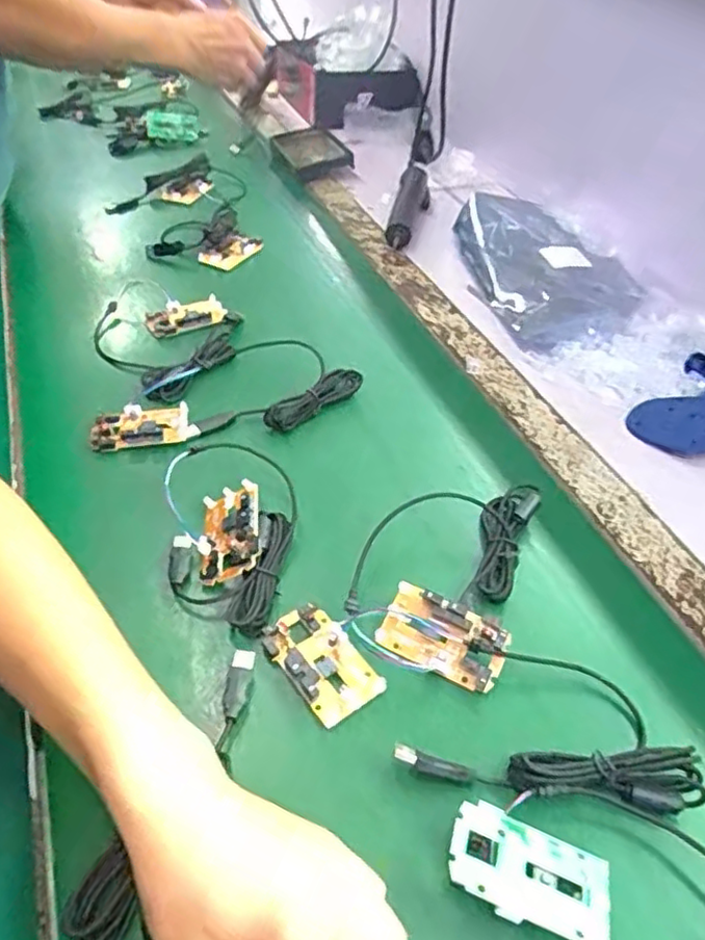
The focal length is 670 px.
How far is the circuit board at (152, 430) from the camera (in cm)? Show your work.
Edge pixels: (89, 438), (197, 426)
Physical size ≈ 9.1 cm
Apparent size = √((197 − 89)² + (438 − 426)²) = 109 px
Depth = focal length × physical size ÷ apparent size = 670 × 9.1 ÷ 109 = 55.9 cm
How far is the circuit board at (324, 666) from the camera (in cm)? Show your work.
Edge pixels: (283, 615), (359, 710)
Physical size ≈ 7.5 cm
Apparent size = √((359 − 283)² + (710 − 615)²) = 122 px
Depth = focal length × physical size ÷ apparent size = 670 × 7.5 ÷ 122 = 41.2 cm
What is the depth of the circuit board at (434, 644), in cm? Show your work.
Edge pixels: (388, 607), (504, 663)
Physical size ≈ 8.3 cm
Apparent size = √((504 − 388)² + (663 − 607)²) = 129 px
Depth = focal length × physical size ÷ apparent size = 670 × 8.3 ÷ 129 = 43.1 cm
